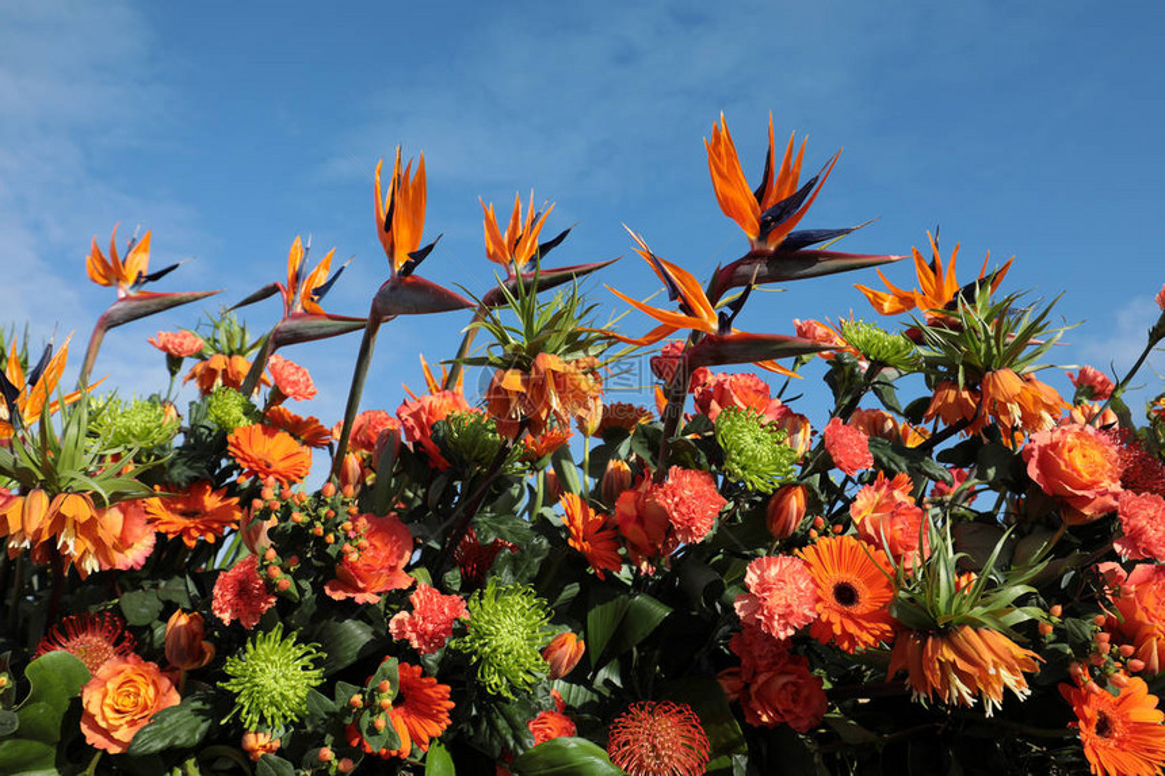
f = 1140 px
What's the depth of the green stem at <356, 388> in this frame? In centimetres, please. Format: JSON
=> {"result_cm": 112.8}
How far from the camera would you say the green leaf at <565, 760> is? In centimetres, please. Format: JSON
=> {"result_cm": 104.9}
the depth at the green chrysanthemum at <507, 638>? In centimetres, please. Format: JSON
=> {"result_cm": 102.8}
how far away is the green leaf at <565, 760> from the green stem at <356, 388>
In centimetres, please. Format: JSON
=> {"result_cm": 40.9}
